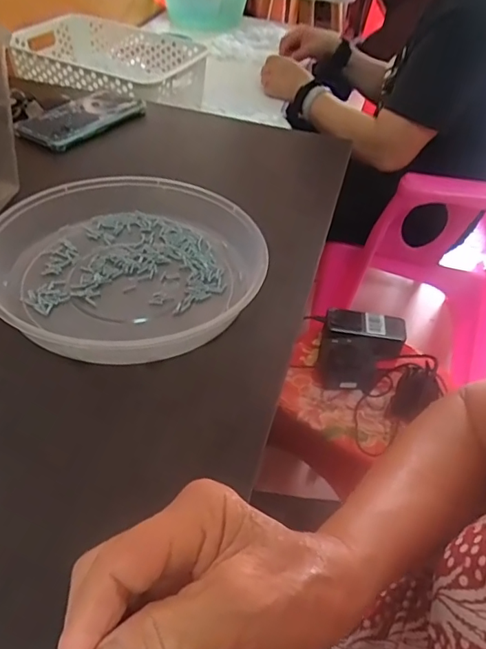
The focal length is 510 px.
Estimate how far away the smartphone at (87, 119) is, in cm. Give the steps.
Edge pixels: (28, 141), (139, 100)
Actual size across the line of sight ≈ 15.2 cm
Size in pixels = √((139 − 28)² + (141 − 100)²) = 118 px
Distance from the camera = focal length × actual size / size in pixels = 510 × 15.2 / 118 = 65.7 cm
